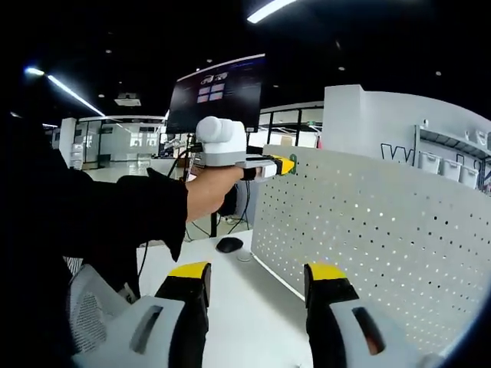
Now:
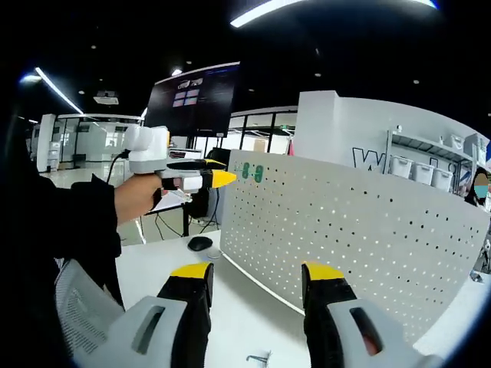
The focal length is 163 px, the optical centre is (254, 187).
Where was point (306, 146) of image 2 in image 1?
[334, 141]
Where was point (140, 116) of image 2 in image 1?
[163, 116]
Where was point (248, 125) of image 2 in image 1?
[274, 122]
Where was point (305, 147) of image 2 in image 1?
[334, 143]
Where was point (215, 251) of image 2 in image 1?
[245, 253]
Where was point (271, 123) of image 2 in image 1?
[298, 119]
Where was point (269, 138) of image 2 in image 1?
[296, 135]
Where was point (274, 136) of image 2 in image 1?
[301, 132]
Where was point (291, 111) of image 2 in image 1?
[318, 107]
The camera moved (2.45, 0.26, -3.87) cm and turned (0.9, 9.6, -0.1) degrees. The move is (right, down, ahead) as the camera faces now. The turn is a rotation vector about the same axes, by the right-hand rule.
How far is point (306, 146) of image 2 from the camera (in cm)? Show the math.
Same point in image 1: (334, 141)
Lens distortion: too large to triangulate
Depth by eye: about 277.8 cm
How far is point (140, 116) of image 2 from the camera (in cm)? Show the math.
Same point in image 1: (163, 116)
Lens distortion: too large to triangulate
Depth by eye: about 452.3 cm
